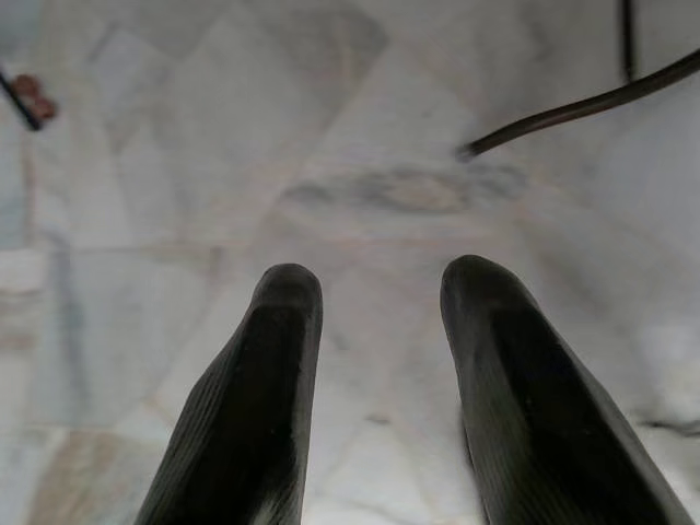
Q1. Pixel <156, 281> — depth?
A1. It's 80.8 cm away.

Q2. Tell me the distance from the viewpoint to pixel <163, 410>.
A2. Maybe 76.7 cm.

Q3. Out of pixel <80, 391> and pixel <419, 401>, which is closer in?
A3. Looks like pixel <419, 401>.

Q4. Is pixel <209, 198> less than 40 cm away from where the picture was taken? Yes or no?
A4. no

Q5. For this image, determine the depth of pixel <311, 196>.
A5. Roughly 78.4 cm from the viewpoint.

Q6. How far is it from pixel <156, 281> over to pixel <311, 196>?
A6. Roughly 32.2 cm in a straight line.

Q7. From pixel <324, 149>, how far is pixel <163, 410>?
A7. 53.7 cm or so.

